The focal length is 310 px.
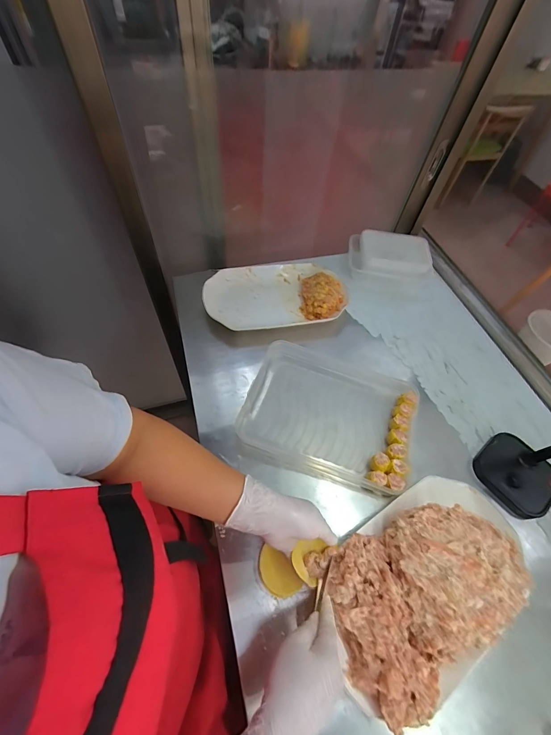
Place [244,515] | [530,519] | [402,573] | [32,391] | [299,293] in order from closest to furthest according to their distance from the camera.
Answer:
[32,391], [244,515], [402,573], [530,519], [299,293]

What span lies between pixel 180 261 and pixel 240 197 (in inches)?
26.95

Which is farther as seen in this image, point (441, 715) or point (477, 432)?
point (477, 432)

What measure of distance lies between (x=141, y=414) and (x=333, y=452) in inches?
13.56

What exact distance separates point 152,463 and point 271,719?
0.813 ft

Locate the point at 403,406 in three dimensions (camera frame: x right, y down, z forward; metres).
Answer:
(0.241, 0.073, 0.585)

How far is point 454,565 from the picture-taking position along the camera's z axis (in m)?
0.405

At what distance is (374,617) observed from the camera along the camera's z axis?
389 mm

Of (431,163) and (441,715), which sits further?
(431,163)

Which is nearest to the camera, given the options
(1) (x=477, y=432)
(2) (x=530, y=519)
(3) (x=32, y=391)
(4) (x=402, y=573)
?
(3) (x=32, y=391)

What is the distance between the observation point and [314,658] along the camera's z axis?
0.310m

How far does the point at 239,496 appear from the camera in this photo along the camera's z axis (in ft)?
1.194

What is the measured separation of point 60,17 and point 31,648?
665 millimetres

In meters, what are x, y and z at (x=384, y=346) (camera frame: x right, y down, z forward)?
(0.247, -0.047, 0.702)

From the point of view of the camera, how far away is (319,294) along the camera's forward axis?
70.7 cm

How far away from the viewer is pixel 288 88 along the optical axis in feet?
2.182

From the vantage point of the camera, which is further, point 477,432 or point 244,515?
point 477,432

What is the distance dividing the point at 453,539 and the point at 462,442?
219mm

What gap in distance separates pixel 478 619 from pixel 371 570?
136 millimetres

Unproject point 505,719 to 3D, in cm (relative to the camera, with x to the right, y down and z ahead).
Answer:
(29.1, 44.6, 39.3)

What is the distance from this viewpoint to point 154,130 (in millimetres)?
1000

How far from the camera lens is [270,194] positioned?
830 mm

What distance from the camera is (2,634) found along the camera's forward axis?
142mm
